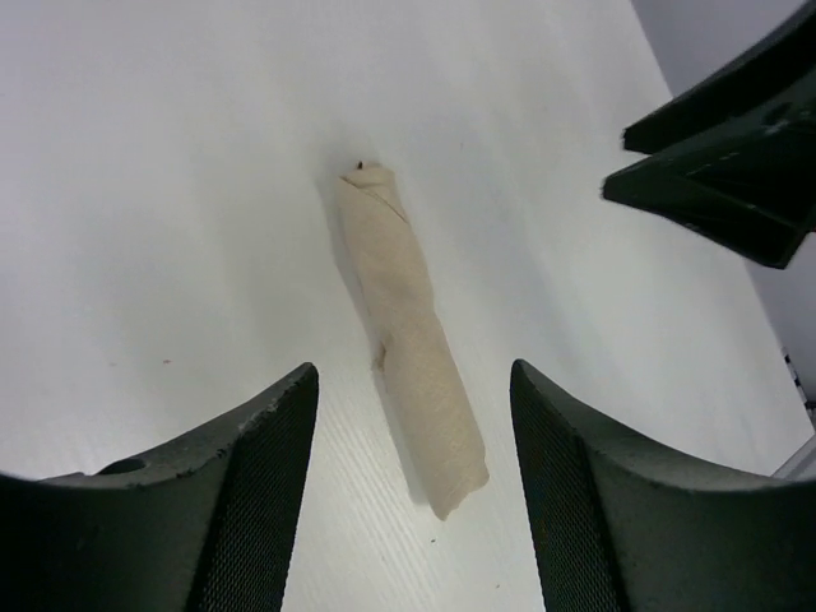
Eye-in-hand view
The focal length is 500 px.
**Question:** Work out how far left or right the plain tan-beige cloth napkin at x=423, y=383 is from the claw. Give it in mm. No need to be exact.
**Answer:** right by 8 mm

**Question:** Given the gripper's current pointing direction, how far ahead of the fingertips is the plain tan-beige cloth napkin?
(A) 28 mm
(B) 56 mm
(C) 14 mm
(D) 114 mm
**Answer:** D

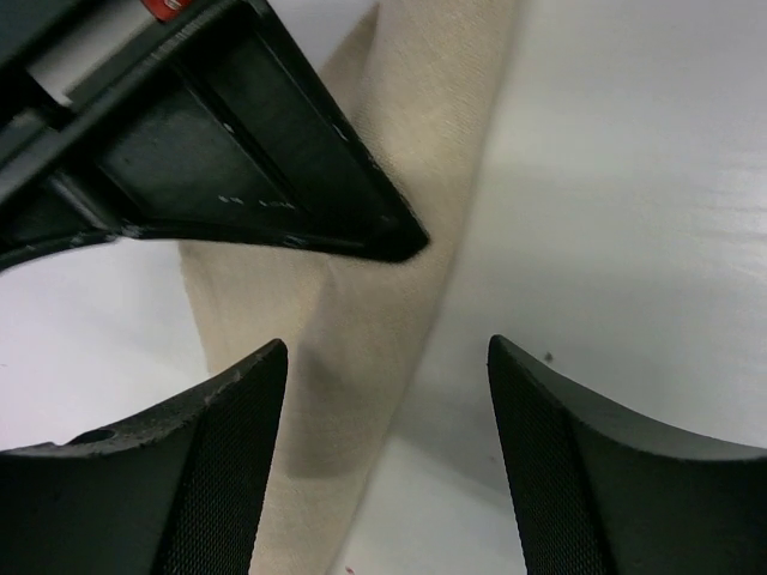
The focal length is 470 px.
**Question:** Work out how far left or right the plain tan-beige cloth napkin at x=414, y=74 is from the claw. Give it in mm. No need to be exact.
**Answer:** right by 9 mm

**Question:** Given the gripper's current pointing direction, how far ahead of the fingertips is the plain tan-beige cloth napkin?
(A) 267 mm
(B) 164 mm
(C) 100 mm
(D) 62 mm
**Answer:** D

